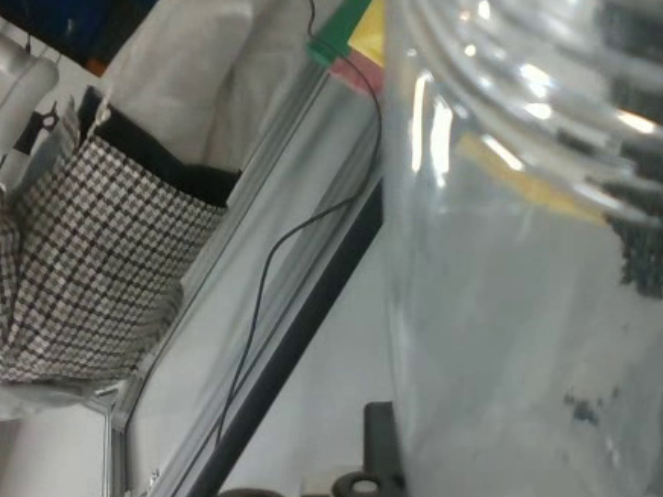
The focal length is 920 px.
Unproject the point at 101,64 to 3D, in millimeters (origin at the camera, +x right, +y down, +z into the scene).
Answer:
(-597, -479, 2460)

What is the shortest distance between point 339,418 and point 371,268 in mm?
365

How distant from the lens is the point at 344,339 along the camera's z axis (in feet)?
5.830

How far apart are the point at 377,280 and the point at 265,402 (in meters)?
1.075

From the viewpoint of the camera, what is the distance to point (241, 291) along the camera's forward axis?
100.85 inches

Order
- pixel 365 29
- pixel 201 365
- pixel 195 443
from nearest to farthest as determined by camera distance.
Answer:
pixel 365 29, pixel 195 443, pixel 201 365

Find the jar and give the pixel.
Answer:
(578, 307)

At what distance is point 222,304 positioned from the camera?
8.638ft

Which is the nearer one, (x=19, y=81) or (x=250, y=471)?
(x=250, y=471)

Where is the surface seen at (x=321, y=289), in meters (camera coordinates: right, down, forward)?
(-0.008, 0.032, 0.714)

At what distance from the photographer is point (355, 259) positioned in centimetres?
72.3

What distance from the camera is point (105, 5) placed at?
2.402 m

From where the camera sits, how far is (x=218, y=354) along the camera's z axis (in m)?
2.415

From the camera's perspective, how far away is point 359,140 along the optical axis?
2393mm

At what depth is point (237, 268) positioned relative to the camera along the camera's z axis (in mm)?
2702

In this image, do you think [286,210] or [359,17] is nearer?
[359,17]

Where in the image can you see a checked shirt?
[44, 248]

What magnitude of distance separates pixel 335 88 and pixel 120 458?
126.6 centimetres

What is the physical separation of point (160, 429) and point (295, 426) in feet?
2.821
